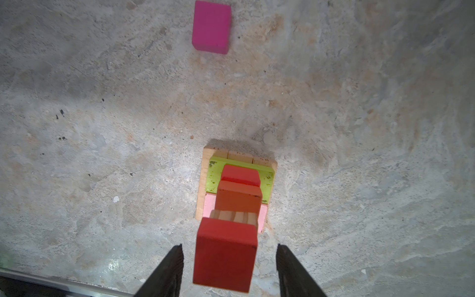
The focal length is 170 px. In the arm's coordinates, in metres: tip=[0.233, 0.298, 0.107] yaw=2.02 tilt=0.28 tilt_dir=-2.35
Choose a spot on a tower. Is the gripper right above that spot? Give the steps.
Tower: pixel (237, 198)
Spot straight below the gripper: (227, 255)
Offset right in the picture ≈ 0.005 m
Offset up in the picture ≈ 0.024 m
Picture right, in the arm's axes = (cos(yaw), sin(yaw)) = (cos(2.02), sin(2.02)) = (-0.434, 0.901)
Picture up, in the arm's axes = (-sin(yaw), cos(yaw)) = (-0.901, -0.434)
Move = offset right * picture right + offset up * picture up = 0.005 * (-0.434, 0.901) + 0.024 * (-0.901, -0.434) = (-0.024, -0.006) m
Goal = tip + move = (0.233, 0.298) + (-0.024, -0.006) = (0.209, 0.292) m
Distance to move = sqrt((-0.024)^2 + (-0.006)^2) = 0.025 m
Lined up (within 0.02 m)? 0.025 >= 0.02, so no
